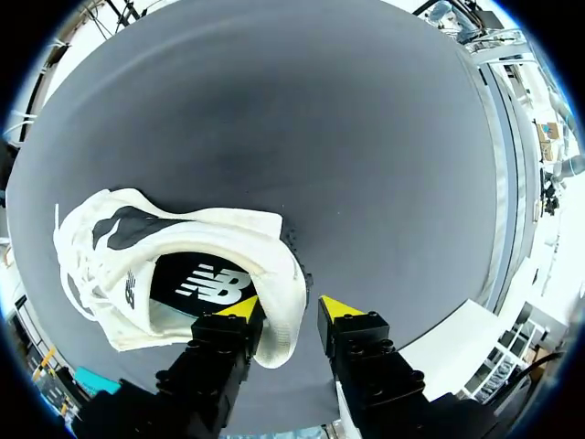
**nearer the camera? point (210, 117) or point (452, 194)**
point (210, 117)

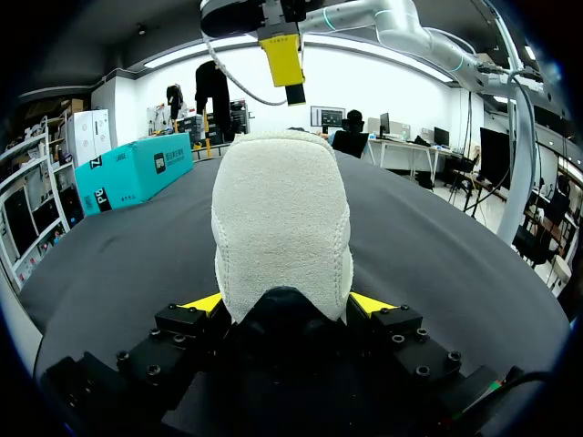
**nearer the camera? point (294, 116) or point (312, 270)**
point (312, 270)

